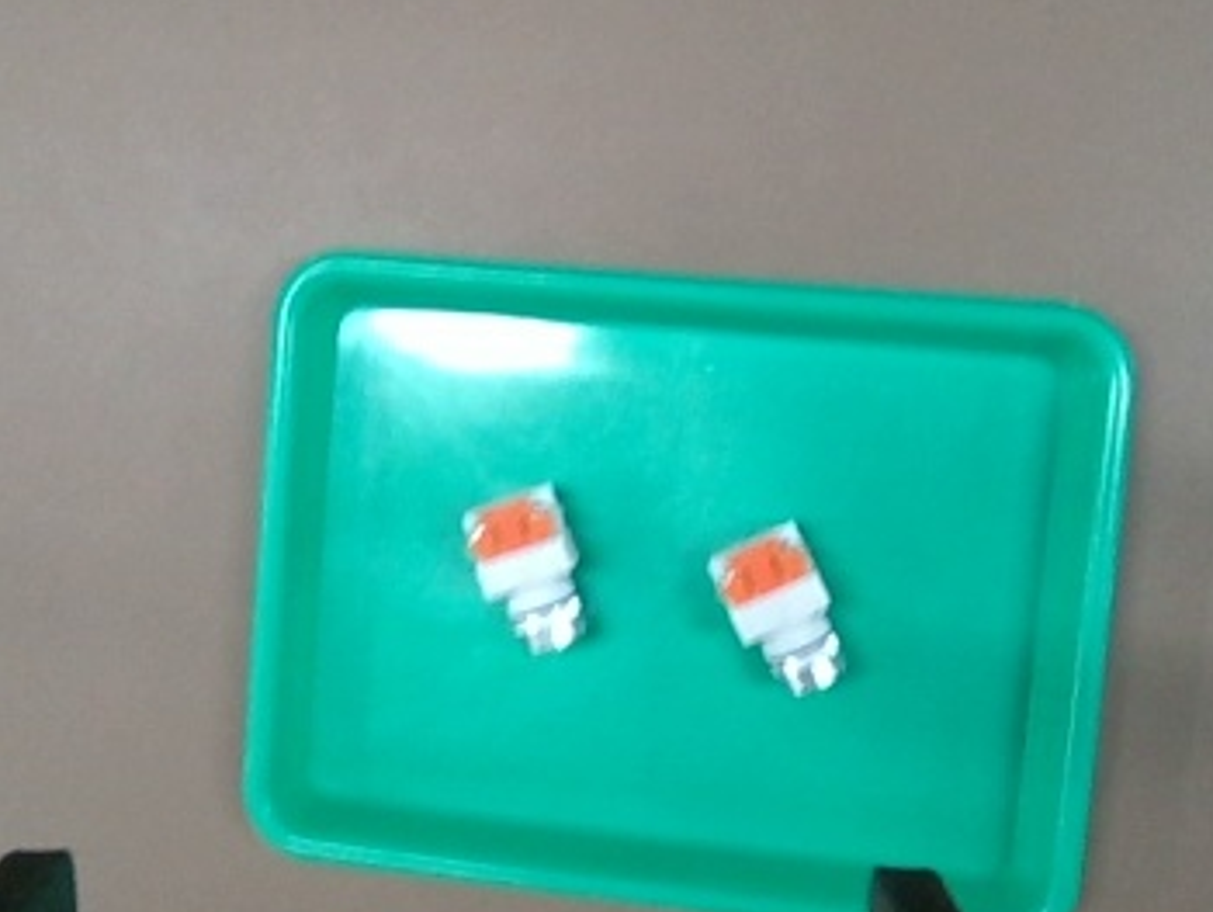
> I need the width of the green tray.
Close to 0.336 m.
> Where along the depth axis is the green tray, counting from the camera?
It's 0.540 m away.
